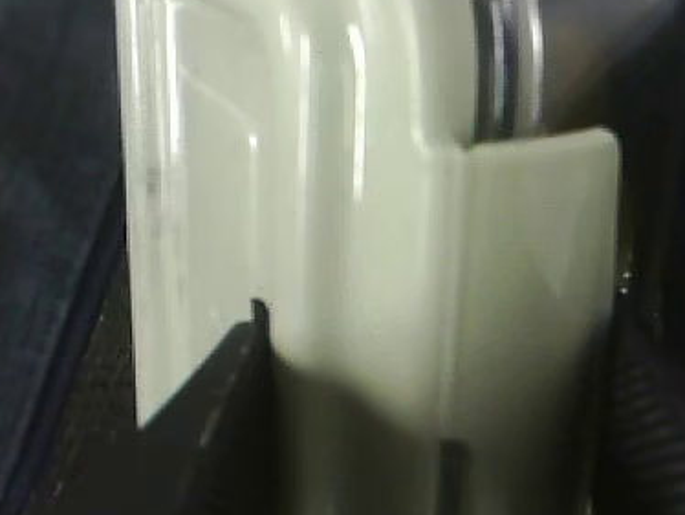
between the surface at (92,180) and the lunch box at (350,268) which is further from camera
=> The surface at (92,180), I'd say.
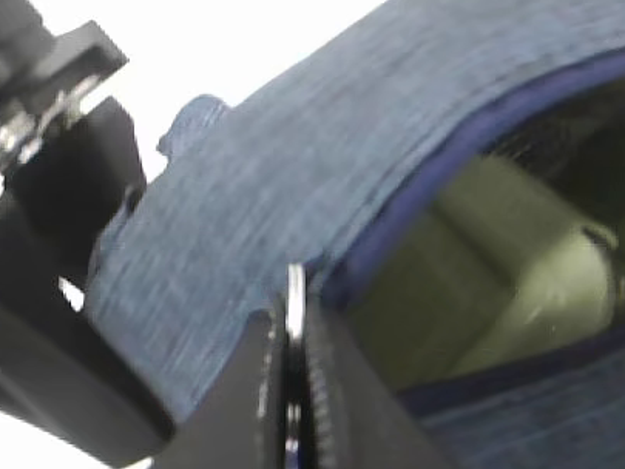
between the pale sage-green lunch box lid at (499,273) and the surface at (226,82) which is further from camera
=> The surface at (226,82), I'd say.
